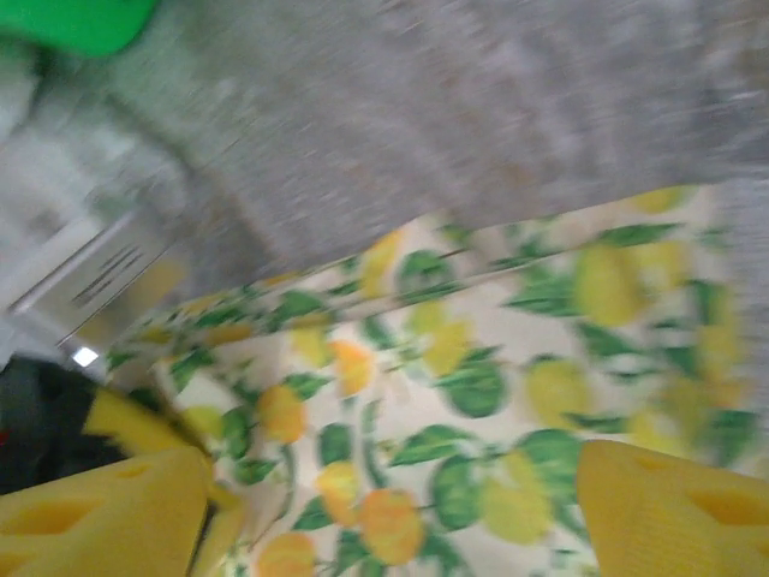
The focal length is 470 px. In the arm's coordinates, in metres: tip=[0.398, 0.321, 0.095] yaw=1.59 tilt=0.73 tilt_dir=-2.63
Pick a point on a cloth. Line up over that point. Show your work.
Cloth: pixel (399, 399)
Spot straight below the gripper: (463, 433)
Offset right in the picture ≈ -0.022 m
Offset up in the picture ≈ 0.010 m
Picture right, in the arm's axes = (cos(yaw), sin(yaw)) = (cos(1.59), sin(1.59)) = (-0.019, 1.000)
Picture up, in the arm's axes = (-sin(yaw), cos(yaw)) = (-1.000, -0.019)
Move = offset right · picture right + offset up · picture up = -0.022 · (-0.019, 1.000) + 0.010 · (-1.000, -0.019) = (-0.010, -0.022) m
New position = tip + move = (0.398, 0.321) + (-0.010, -0.022) = (0.388, 0.299) m
Length of the move = √((-0.010)² + (-0.022)²) = 0.024 m
Lined up to begin with (within 0.02 m)? 0.024 ≥ 0.02, so no
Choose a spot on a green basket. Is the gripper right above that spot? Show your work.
Green basket: pixel (87, 27)
Spot straight below the gripper: (463, 433)
Offset right in the picture ≈ -0.178 m
Offset up in the picture ≈ 0.192 m
Picture right, in the arm's axes = (cos(yaw), sin(yaw)) = (cos(1.59), sin(1.59)) = (-0.019, 1.000)
Picture up, in the arm's axes = (-sin(yaw), cos(yaw)) = (-1.000, -0.019)
Move = offset right · picture right + offset up · picture up = -0.178 · (-0.019, 1.000) + 0.192 · (-1.000, -0.019) = (-0.189, -0.182) m
New position = tip + move = (0.398, 0.321) + (-0.189, -0.182) = (0.209, 0.139) m
Length of the move = √((-0.189)² + (-0.182)²) = 0.262 m
Lined up (within 0.02 m)? 0.262 ≥ 0.02, so no
